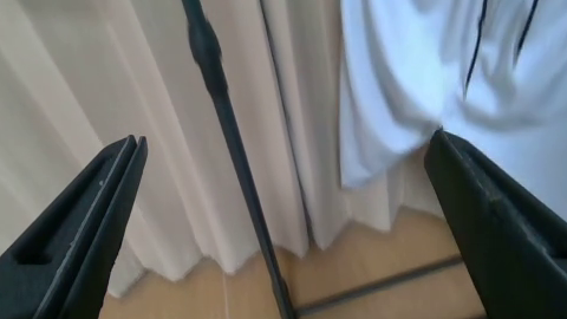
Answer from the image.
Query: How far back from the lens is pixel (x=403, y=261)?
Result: 111.0 centimetres
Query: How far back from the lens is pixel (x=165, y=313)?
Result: 110.0 centimetres
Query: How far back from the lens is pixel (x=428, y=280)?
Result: 105.6 centimetres
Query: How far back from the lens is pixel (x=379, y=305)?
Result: 102.8 centimetres
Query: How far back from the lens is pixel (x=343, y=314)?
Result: 102.3 centimetres
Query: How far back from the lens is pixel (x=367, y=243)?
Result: 116.9 centimetres
